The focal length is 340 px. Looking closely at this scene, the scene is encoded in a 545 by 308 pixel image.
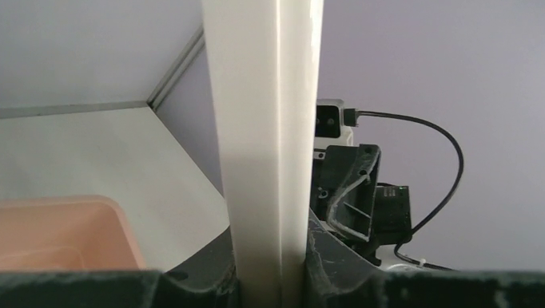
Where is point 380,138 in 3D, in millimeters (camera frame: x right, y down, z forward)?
(242, -34, 762)

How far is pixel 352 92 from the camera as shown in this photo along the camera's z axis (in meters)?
0.766

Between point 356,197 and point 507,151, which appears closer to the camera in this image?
point 356,197

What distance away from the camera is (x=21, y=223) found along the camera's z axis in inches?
15.46

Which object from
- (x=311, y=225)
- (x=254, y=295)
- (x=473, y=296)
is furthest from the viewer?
(x=311, y=225)

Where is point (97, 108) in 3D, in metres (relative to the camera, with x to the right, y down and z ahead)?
(-0.397, -0.102, 0.788)

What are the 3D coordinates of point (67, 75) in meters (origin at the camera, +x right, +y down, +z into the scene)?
(-0.393, -0.151, 0.669)

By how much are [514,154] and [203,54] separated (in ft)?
2.428

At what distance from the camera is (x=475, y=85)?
2.193 ft

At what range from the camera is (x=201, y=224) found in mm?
757

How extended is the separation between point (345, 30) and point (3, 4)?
23.32 inches

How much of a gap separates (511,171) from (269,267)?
76.4 cm

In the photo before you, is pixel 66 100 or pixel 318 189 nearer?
pixel 318 189

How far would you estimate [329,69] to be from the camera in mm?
776

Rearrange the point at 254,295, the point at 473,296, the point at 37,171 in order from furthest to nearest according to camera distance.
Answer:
1. the point at 37,171
2. the point at 254,295
3. the point at 473,296

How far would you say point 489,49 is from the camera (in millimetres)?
648

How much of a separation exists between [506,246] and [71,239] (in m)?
0.804

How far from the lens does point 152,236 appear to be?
0.647m

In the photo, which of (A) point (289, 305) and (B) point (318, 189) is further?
(B) point (318, 189)

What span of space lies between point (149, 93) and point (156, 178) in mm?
283

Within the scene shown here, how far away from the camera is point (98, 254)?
478 millimetres

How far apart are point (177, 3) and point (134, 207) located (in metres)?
0.428

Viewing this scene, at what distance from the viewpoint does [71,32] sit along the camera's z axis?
0.598 meters
